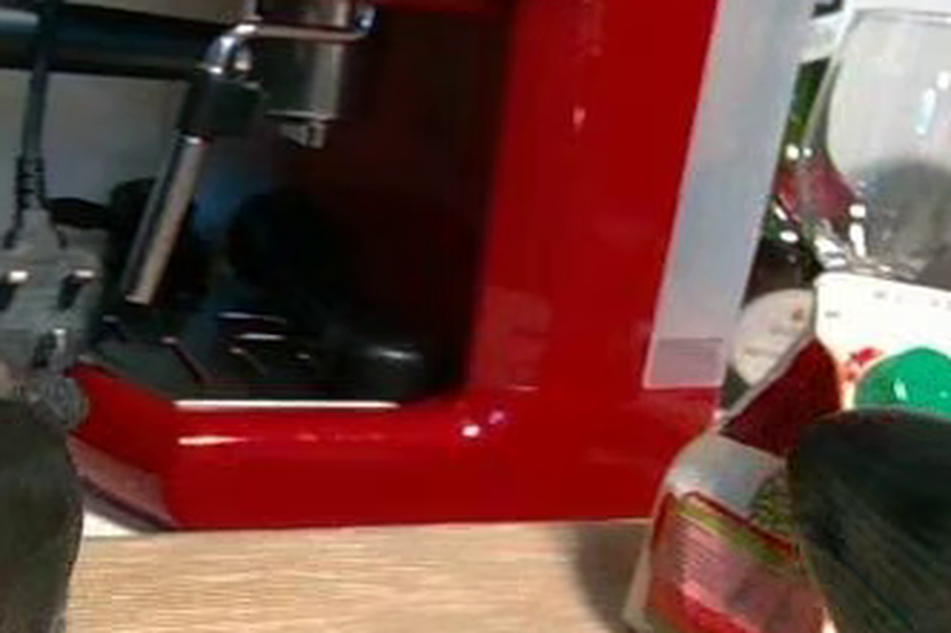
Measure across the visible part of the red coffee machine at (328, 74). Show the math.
True size ~ 25.7 cm
Opposite edges: (47, 2), (766, 188)
Apparent size = sqrt((766 - 47)**2 + (188 - 2)**2) = 743 px
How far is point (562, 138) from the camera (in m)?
0.372
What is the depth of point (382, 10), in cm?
42.9
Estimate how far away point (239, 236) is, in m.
0.522
